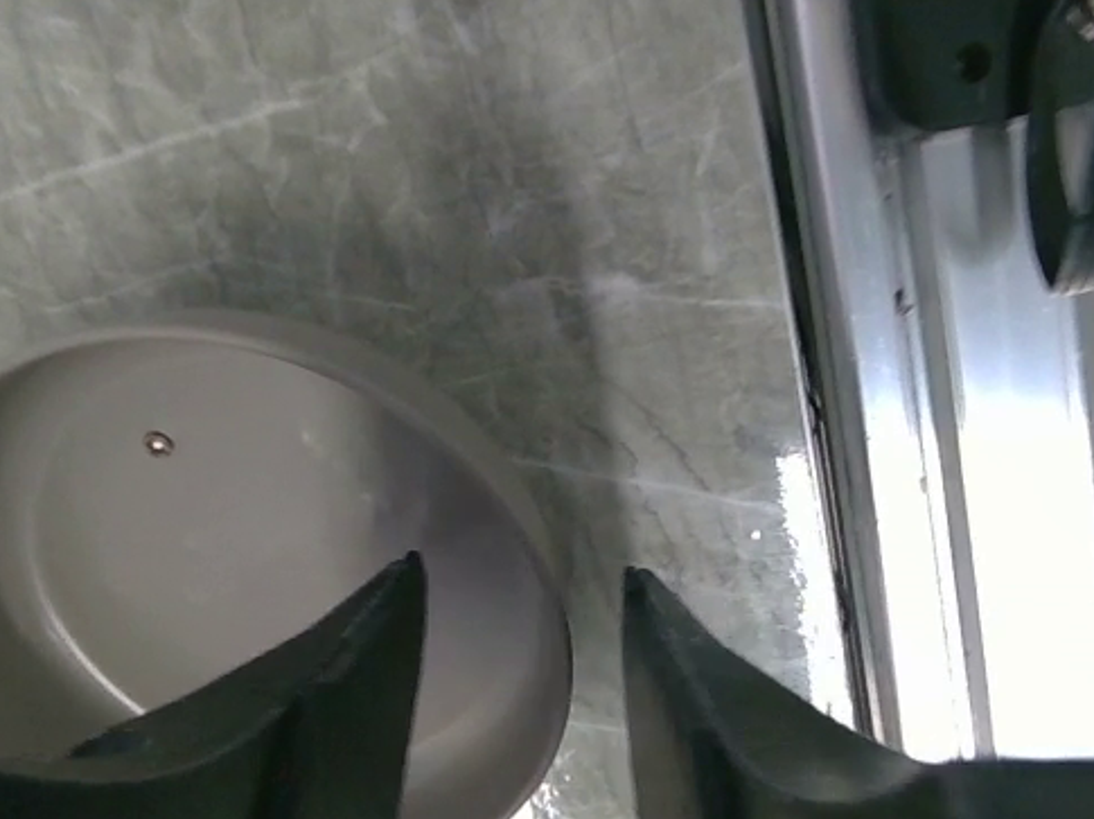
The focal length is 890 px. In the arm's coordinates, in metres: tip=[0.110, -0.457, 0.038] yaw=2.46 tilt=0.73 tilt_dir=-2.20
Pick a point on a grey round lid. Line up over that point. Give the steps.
Grey round lid: pixel (138, 551)
Where the gripper would land: (529, 559)
Offset right in the image ≈ -0.075 m
Offset up in the image ≈ -0.001 m
Image right, in the arm's axes = (cos(yaw), sin(yaw)) = (cos(2.46), sin(2.46)) = (-0.777, 0.630)
Image up, in the arm's axes = (-sin(yaw), cos(yaw)) = (-0.630, -0.777)
Move = offset right * image right + offset up * image up = -0.075 * (-0.777, 0.630) + (-0.001) * (-0.630, -0.777) = (0.059, -0.046) m
Goal = tip + move = (0.110, -0.457) + (0.059, -0.046) = (0.169, -0.503) m
Length of the move = sqrt(0.059^2 + (-0.046)^2) = 0.075 m
Lined up already (within 0.02 m)? 0.075 >= 0.02, so no
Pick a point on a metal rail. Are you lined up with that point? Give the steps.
Metal rail: pixel (971, 483)
Where the gripper would land: (529, 559)
Offset right in the image ≈ 0.083 m
Offset up in the image ≈ 0.012 m
Image right, in the arm's axes = (cos(yaw), sin(yaw)) = (cos(2.46), sin(2.46)) = (-0.777, 0.630)
Image up, in the arm's axes = (-sin(yaw), cos(yaw)) = (-0.630, -0.777)
Move = offset right * image right + offset up * image up = 0.083 * (-0.777, 0.630) + 0.012 * (-0.630, -0.777) = (-0.072, 0.043) m
Goal = tip + move = (0.110, -0.457) + (-0.072, 0.043) = (0.038, -0.414) m
Length of the move = sqrt((-0.072)^2 + 0.043^2) = 0.084 m
Lined up (within 0.02 m)? 0.084 >= 0.02, so no
